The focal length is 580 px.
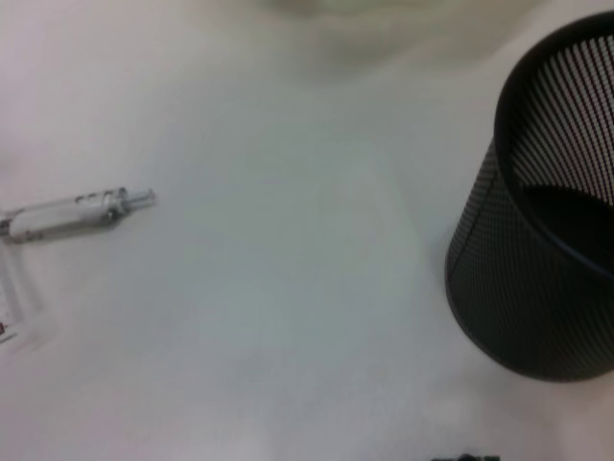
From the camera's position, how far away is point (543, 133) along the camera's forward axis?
7.84 inches

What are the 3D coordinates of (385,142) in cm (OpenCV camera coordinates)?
(3.2, -4.0, 26.3)

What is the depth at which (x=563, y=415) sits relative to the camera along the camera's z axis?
8.28 inches

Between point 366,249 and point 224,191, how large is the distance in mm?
68

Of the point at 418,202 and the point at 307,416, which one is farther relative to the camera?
the point at 418,202

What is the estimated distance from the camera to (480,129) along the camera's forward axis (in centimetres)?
26.2

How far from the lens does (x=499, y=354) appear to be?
0.211 m

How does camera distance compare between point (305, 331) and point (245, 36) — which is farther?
point (245, 36)

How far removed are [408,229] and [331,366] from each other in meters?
0.066

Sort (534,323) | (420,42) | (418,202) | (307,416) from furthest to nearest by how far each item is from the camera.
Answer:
(420,42) > (418,202) > (307,416) > (534,323)

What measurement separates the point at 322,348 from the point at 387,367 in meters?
0.026

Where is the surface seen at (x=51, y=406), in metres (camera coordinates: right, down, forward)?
(-0.100, 0.067, 0.224)

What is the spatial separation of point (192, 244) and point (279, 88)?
0.088m

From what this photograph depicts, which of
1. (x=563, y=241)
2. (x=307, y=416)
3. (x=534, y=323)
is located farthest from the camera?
(x=307, y=416)

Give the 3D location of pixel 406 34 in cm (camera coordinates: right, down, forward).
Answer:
(4.5, -9.7, 28.7)

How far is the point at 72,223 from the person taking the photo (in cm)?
24.9

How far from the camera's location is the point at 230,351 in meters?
0.228

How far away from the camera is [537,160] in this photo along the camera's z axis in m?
0.217

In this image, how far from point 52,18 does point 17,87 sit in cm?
4.5

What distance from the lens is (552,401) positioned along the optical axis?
21.2 centimetres

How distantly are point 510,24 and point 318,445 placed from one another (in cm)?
21.5

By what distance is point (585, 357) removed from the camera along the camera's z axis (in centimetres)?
17.9

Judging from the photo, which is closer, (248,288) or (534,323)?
(534,323)
